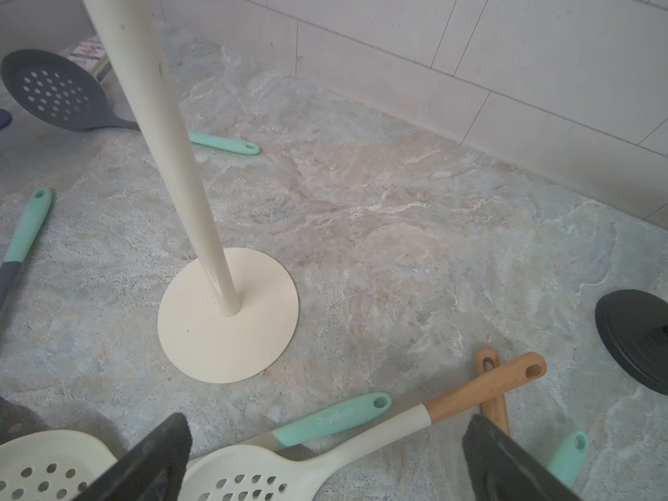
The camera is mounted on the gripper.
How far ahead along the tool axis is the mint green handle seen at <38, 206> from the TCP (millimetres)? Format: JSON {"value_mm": 261}
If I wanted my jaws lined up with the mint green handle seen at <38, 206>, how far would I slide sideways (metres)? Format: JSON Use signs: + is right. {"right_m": -0.341}
